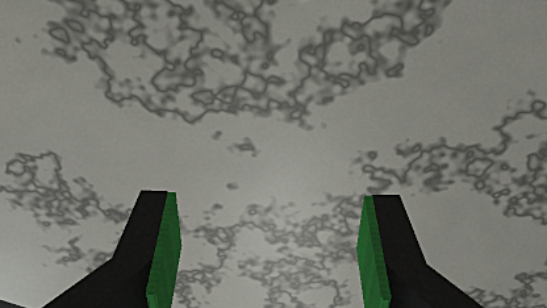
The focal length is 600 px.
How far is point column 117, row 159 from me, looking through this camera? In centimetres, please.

approximately 19.7 cm

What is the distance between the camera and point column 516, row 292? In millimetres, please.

approximately 233 mm

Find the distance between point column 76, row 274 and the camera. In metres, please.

approximately 0.235 m

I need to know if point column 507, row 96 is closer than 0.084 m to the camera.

nope

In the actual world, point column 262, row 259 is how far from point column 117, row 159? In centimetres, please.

approximately 6.8 cm

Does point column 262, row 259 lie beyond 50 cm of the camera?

nope

